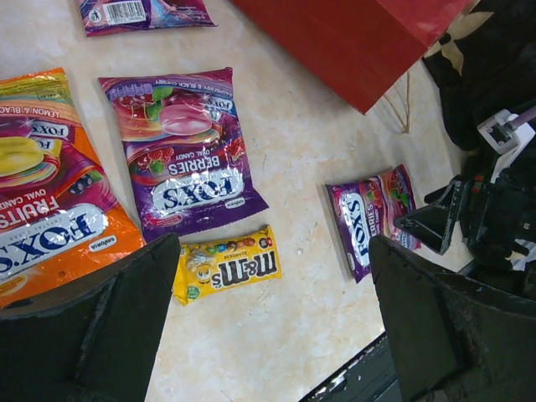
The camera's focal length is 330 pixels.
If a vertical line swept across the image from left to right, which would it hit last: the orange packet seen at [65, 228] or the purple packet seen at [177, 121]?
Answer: the purple packet
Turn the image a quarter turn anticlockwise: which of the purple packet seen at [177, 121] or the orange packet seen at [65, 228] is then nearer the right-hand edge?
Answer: the orange packet
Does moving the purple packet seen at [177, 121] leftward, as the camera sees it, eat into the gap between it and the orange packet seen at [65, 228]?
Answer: yes
